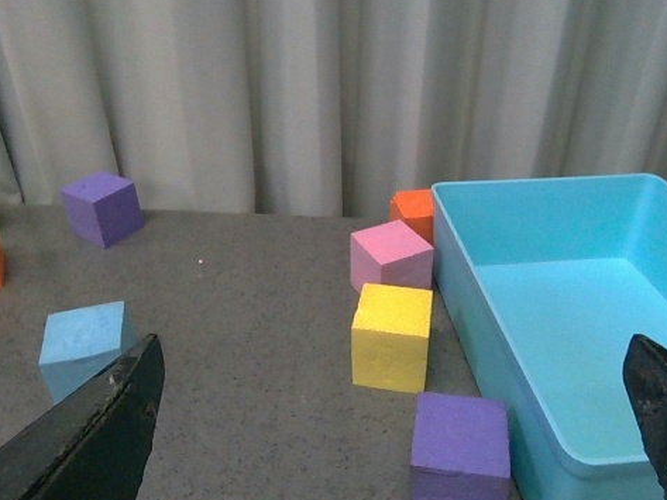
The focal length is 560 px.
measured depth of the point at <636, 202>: 58 cm.
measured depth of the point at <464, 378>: 47 cm.
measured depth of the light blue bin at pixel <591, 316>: 53 cm.
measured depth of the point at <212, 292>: 57 cm.
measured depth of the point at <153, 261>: 62 cm.
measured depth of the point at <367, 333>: 43 cm.
